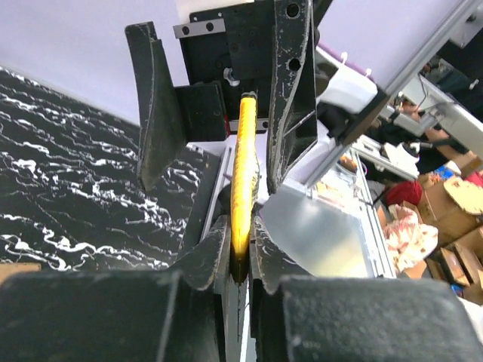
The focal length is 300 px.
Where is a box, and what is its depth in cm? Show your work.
Position in the image: (440, 211)
Edges: (430, 187), (461, 237)
Size in pixels = √((461 − 430)² + (237 − 187)²) = 59 px
Physical size ≈ 49.6 cm
Depth = focal length × physical size ÷ size in pixels = 300 × 49.6 ÷ 59 = 252.2 cm
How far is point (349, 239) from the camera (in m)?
0.889
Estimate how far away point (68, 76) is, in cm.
80.5
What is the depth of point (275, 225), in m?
0.788
